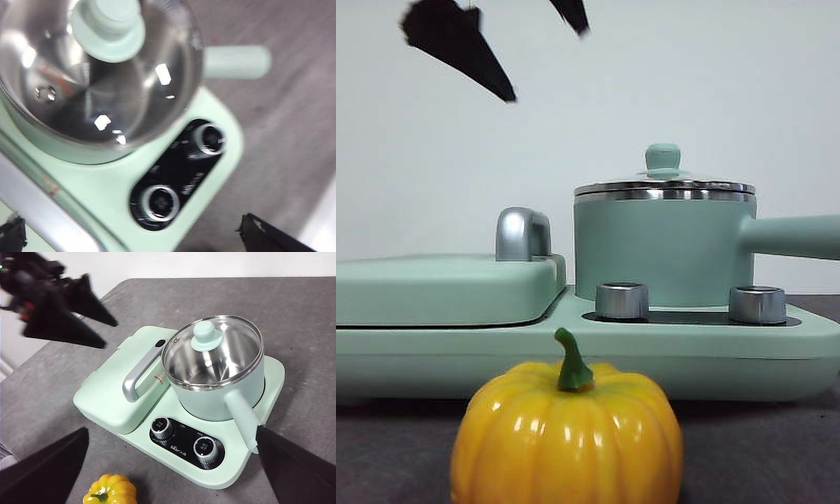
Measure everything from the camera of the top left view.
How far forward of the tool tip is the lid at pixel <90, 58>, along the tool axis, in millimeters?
In the gripper's forward direction, the gap from the tips to the lid at pixel <90, 58> measures 115 millimeters.
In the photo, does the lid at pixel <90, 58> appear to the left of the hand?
yes
